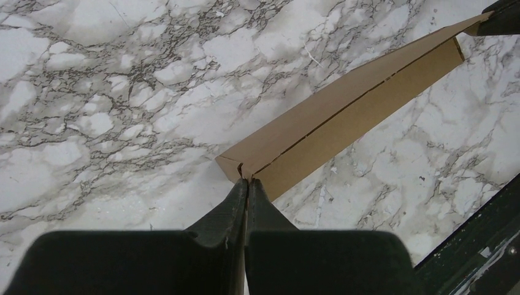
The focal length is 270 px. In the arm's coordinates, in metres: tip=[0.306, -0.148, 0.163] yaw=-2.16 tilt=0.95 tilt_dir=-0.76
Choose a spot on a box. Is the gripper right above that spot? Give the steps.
Box: pixel (278, 155)
Where the gripper would land: (224, 175)
Offset right in the picture ≈ 0.021 m
Offset up in the picture ≈ 0.017 m
Picture right, in the arm's axes = (cos(yaw), sin(yaw)) = (cos(-2.16), sin(-2.16)) = (-0.556, -0.831)
Picture up, in the arm's axes = (-sin(yaw), cos(yaw)) = (0.831, -0.556)
Move = offset right × picture right + offset up × picture up = 0.021 × (-0.556, -0.831) + 0.017 × (0.831, -0.556) = (0.002, -0.027) m
Goal = tip + move = (0.306, -0.148) + (0.002, -0.027) = (0.308, -0.175) m
Distance to move = √(0.002² + (-0.027)²) = 0.027 m
Lined up (within 0.02 m)? 0.027 ≥ 0.02, so no
